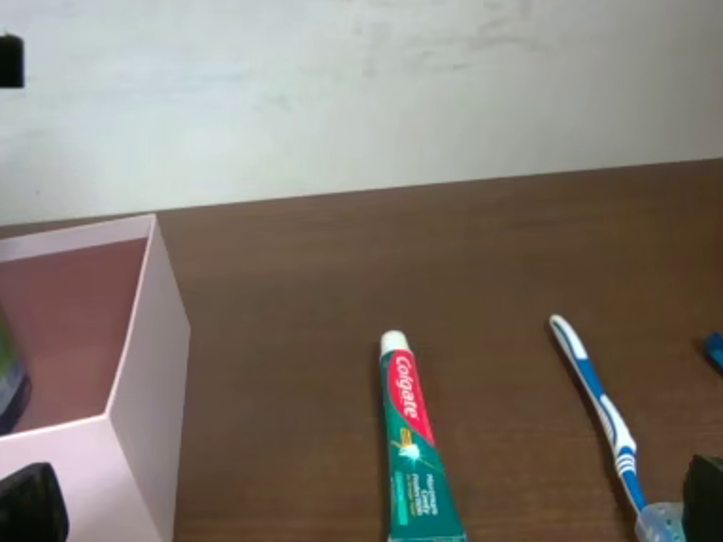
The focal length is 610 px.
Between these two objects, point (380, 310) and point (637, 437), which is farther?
point (380, 310)

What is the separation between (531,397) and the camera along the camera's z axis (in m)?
0.347

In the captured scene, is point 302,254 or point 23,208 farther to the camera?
point 23,208

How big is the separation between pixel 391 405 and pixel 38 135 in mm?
481

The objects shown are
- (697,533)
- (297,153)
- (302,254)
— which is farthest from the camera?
(297,153)

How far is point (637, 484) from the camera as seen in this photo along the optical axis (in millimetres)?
276

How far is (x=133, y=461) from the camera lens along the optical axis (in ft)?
0.820

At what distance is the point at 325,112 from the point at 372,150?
0.195ft

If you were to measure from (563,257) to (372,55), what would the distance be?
25.6cm

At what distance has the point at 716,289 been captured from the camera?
419mm

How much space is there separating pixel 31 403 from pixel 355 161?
1.195 feet

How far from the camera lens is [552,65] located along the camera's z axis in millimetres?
571

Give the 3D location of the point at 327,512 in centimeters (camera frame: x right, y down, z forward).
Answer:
(-1.6, 11.6, 29.3)

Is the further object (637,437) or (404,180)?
(404,180)

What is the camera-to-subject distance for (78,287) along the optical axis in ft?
1.256

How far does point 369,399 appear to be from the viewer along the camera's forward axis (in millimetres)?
359

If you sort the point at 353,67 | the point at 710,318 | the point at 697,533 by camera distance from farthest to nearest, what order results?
1. the point at 353,67
2. the point at 710,318
3. the point at 697,533

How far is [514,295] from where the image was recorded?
437 mm

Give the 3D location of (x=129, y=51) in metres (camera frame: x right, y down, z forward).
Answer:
(-0.215, -0.203, 0.564)

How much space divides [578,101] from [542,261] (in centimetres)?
20.5

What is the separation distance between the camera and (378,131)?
0.602 metres

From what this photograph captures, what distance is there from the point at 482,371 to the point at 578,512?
107 mm

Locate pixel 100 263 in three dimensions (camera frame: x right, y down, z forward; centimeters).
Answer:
(-16.1, -0.5, 37.6)
